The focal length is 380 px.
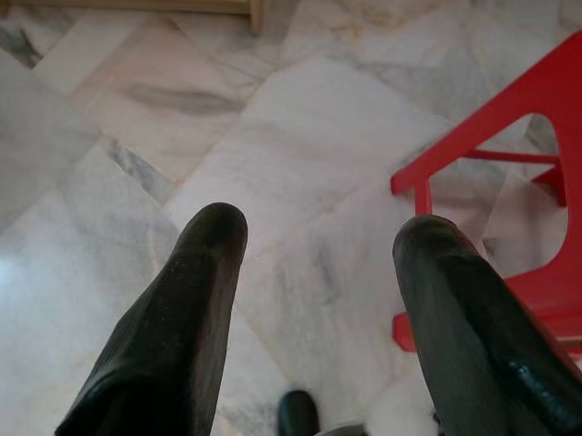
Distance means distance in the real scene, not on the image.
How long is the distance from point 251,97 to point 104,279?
470mm

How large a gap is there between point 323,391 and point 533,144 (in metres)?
0.676

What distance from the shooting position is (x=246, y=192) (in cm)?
73.2

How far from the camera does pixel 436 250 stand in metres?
0.083

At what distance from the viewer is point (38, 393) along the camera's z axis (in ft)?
2.023

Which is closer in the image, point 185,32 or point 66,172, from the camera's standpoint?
point 66,172

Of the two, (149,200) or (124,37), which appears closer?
(149,200)

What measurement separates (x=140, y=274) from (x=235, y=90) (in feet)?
1.413

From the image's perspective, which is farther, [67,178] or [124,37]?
[124,37]

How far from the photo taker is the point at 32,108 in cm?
80.0

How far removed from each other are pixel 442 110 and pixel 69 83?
2.703 ft

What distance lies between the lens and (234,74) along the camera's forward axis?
2.698ft

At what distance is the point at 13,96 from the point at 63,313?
50.6 cm

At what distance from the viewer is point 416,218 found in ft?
0.339

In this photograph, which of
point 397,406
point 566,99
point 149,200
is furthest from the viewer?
point 149,200

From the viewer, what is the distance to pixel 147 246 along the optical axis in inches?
27.28

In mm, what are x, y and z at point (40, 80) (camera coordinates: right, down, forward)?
(-554, -305, 820)

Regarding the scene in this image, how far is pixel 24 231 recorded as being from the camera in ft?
2.293

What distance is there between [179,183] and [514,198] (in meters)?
0.688

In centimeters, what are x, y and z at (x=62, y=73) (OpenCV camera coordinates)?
(-50.9, -32.3, 82.3)

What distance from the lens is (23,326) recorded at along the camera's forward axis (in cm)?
64.7

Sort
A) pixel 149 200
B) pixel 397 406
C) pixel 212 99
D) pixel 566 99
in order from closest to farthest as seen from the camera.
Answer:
pixel 566 99 < pixel 397 406 < pixel 149 200 < pixel 212 99

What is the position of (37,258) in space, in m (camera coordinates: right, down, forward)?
(-0.468, 0.074, 0.683)
